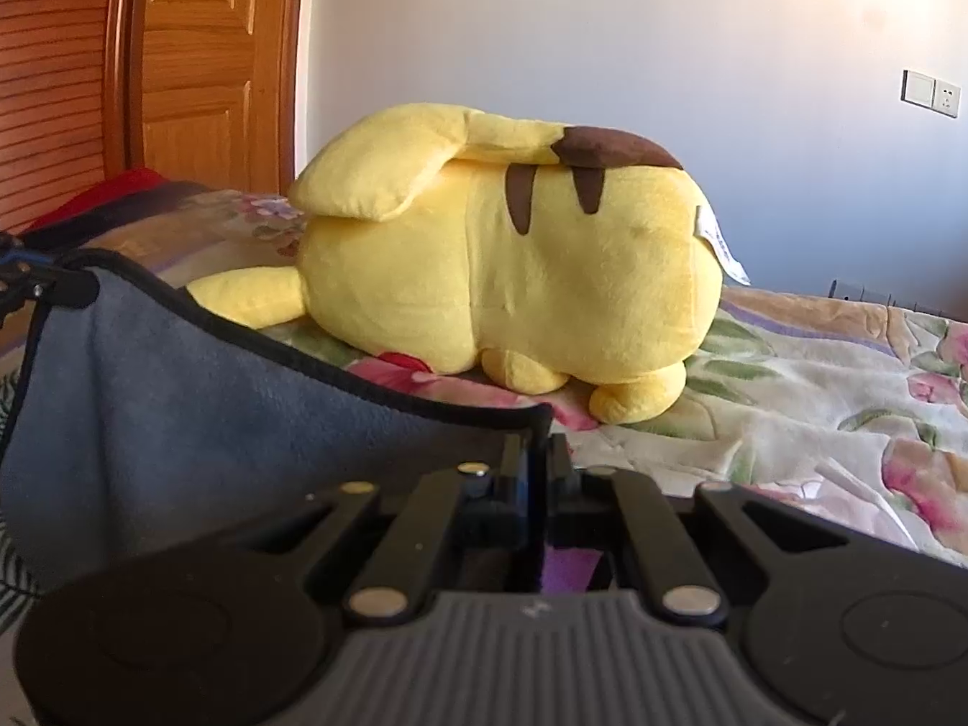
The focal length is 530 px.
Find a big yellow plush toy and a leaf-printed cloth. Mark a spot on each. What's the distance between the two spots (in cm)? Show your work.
Big yellow plush toy: pixel (544, 253), depth ≈ 39.4 cm
Leaf-printed cloth: pixel (944, 438), depth ≈ 37.5 cm
Offset in the image plane ≈ 40.1 cm
Depth offset = 39.4 - 37.5 = 1.9 cm
Distance = sqrt(offset in the image plane^2 + depth offset^2) = sqrt(40.1^2 + 1.9^2) = 40.1 cm
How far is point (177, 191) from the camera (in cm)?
71.9
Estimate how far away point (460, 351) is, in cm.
42.4
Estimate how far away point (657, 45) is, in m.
1.183
